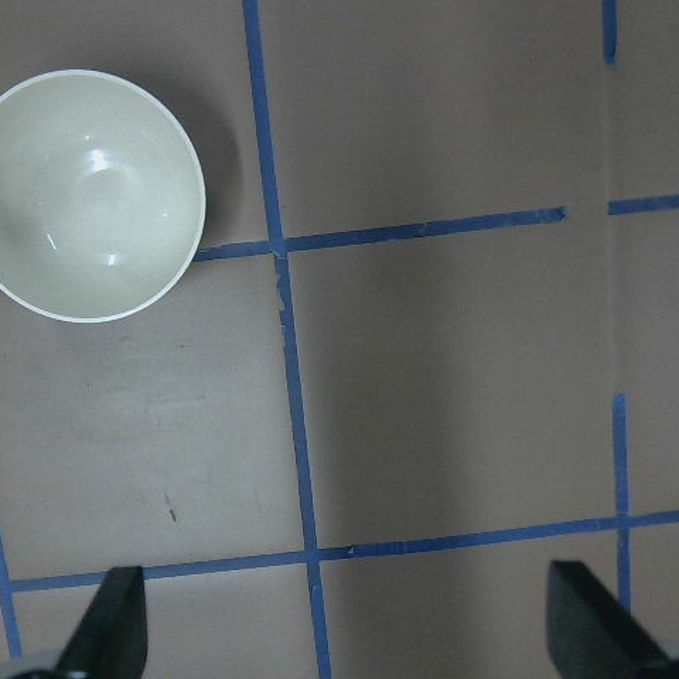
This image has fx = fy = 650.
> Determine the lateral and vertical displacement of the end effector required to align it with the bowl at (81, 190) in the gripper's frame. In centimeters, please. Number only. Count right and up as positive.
(-16.2, 13.2)
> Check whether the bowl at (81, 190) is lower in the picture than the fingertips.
no
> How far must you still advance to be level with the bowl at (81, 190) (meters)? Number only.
0.320
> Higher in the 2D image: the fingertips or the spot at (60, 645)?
the fingertips
